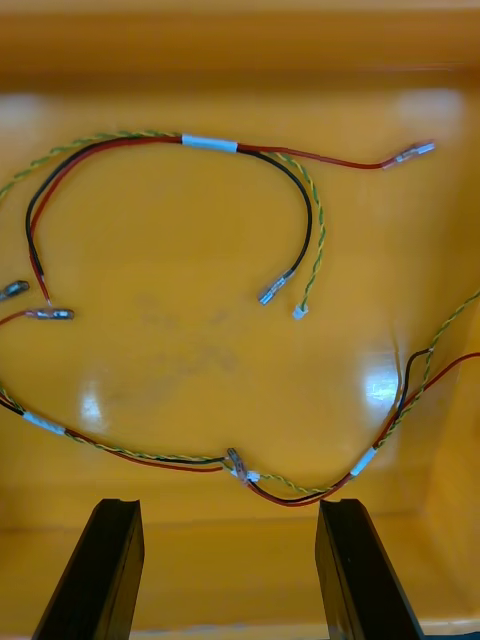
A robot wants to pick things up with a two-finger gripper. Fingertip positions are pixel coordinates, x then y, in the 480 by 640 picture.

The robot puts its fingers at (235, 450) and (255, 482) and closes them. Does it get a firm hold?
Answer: No

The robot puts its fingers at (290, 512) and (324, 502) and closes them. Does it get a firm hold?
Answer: No

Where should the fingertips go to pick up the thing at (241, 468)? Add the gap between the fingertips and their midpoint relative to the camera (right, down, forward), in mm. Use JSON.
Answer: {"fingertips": [[223, 474], [268, 458]], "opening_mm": 31, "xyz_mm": [9, 92, 246]}

